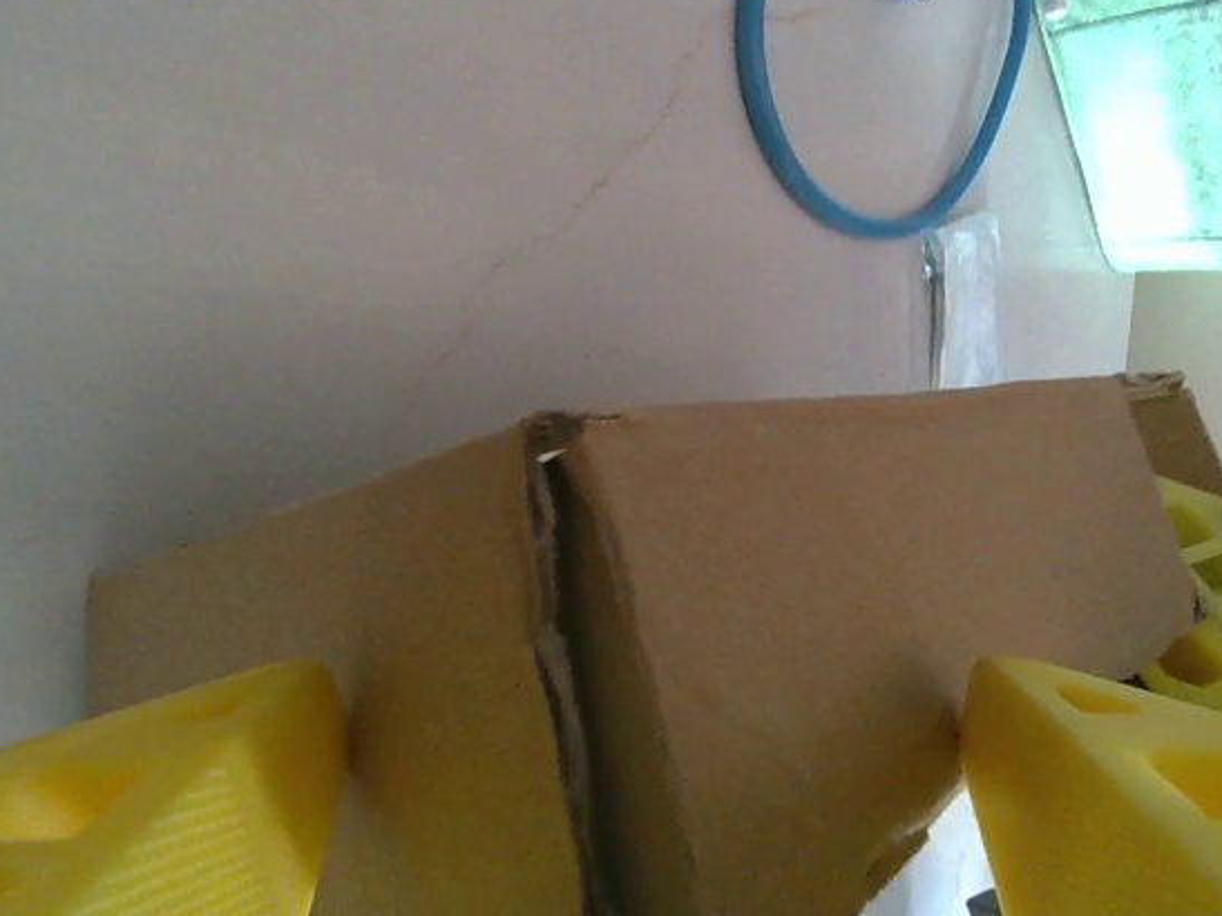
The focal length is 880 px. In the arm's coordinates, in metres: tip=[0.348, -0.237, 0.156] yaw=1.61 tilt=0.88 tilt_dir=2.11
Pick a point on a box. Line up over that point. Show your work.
Box: at (651, 653)
Spot straight below the gripper: (650, 705)
Gap right in the image ~ -0.013 m
Gap up in the image ~ 0.013 m
Image right, in the arm's axes = (cos(yaw), sin(yaw)) = (cos(1.61), sin(1.61)) = (-0.039, 0.999)
Image up, in the arm's axes = (-sin(yaw), cos(yaw)) = (-0.999, -0.039)
Move = gap right * image right + gap up * image up = -0.013 * (-0.039, 0.999) + 0.013 * (-0.999, -0.039) = (-0.012, -0.013) m
Target = tip + move = (0.348, -0.237) + (-0.012, -0.013) = (0.336, -0.250) m
Distance to move = sqrt((-0.012)**2 + (-0.013)**2) = 0.018 m
Lined up before moving (within 0.02 m)? 0.018 < 0.02, so yes
